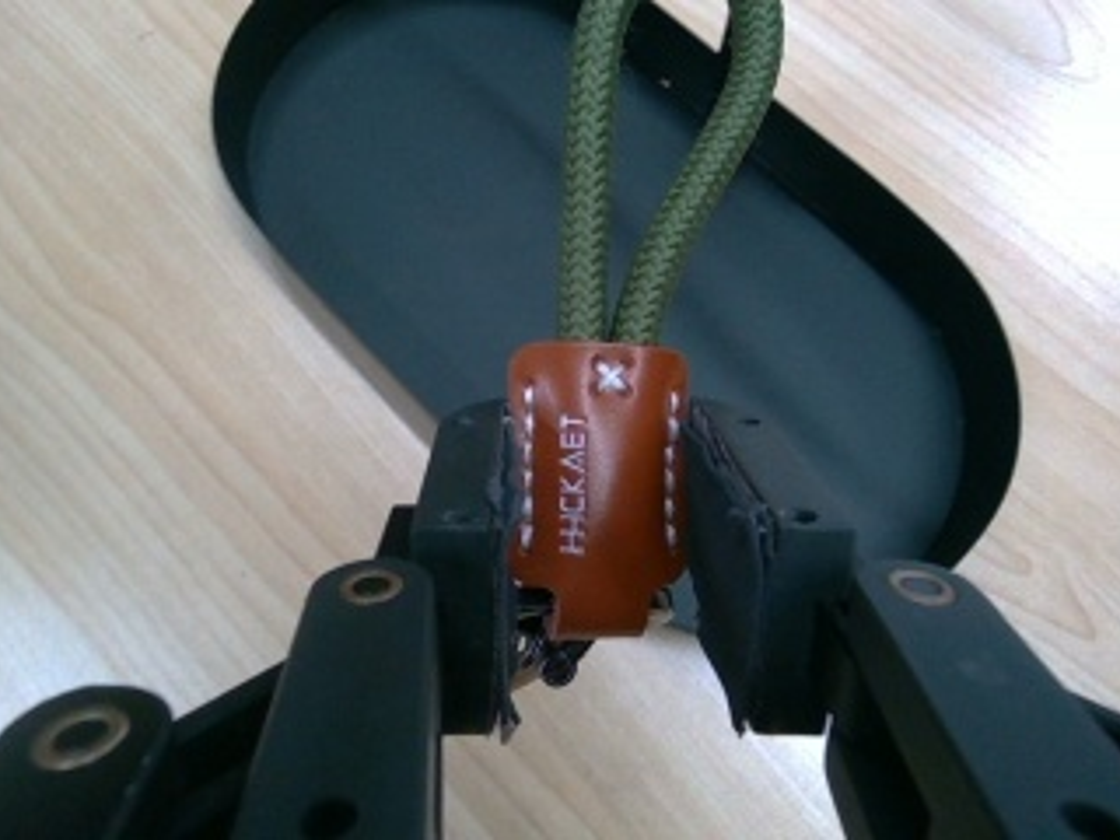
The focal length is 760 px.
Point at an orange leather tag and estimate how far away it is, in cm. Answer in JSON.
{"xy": [600, 393], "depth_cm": 9.8}
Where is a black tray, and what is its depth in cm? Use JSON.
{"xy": [390, 99], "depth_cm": 29.2}
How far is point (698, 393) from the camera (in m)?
0.255
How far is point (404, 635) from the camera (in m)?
0.065
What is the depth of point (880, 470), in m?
0.246
